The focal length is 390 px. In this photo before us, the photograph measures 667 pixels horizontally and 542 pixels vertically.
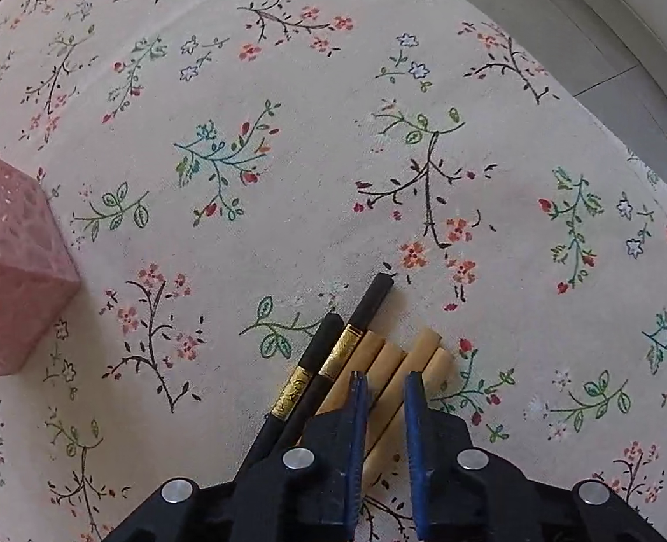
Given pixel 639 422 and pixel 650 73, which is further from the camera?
pixel 650 73

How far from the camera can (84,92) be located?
16.2 cm

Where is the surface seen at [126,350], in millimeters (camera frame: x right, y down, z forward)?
(-84, 30, 140)

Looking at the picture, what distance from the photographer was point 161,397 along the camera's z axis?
13.7cm

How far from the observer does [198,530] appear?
6.4 cm

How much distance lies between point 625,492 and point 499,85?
198 mm

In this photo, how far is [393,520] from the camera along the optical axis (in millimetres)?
126

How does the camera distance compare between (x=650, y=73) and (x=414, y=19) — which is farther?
(x=650, y=73)

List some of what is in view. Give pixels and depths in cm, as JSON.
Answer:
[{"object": "floral tablecloth", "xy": [324, 140], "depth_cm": 14.9}]

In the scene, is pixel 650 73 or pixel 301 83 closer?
pixel 301 83

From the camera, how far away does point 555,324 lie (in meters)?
0.135

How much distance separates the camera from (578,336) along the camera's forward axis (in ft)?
0.438

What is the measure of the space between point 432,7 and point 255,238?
0.143m

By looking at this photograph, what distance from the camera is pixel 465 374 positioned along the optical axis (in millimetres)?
134

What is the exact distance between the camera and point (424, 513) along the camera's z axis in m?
0.065

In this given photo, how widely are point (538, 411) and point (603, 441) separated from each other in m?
0.039

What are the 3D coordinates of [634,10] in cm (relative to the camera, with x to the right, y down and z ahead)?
(43.1, -41.0, 35.9)

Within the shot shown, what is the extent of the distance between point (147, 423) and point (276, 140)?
12.3 cm
